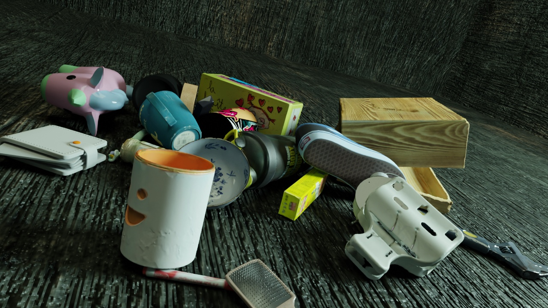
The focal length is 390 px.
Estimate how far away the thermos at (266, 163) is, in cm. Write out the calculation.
Edge pixels: (232, 130), (260, 188)
Physical span parallel to the image plane ≈ 11.2 cm
Span in pixels = √((260 - 232)² + (188 - 130)²) = 64 px
Distance = focal length × physical span / span in pixels = 390 × 11.2 / 64 = 68.2 cm
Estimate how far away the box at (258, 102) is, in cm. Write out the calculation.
Edge pixels: (198, 86), (297, 123)
Physical span parallel to the image plane ≈ 22.8 cm
Span in pixels = √((297 - 198)² + (123 - 86)²) = 106 px
Distance = focal length × physical span / span in pixels = 390 × 22.8 / 106 = 83.9 cm
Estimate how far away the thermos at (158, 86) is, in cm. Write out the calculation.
Edge pixels: (132, 102), (181, 83)
Physical span parallel to the image plane ≈ 11.3 cm
Span in pixels = √((181 - 132)² + (102 - 83)²) = 53 px
Distance = focal length × physical span / span in pixels = 390 × 11.3 / 53 = 83.2 cm
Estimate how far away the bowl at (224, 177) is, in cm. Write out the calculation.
Edge pixels: (200, 139), (231, 203)
Physical span parallel to the image plane ≈ 10.2 cm
Span in pixels = √((231 - 200)² + (203 - 139)²) = 71 px
Distance = focal length × physical span / span in pixels = 390 × 10.2 / 71 = 56.0 cm
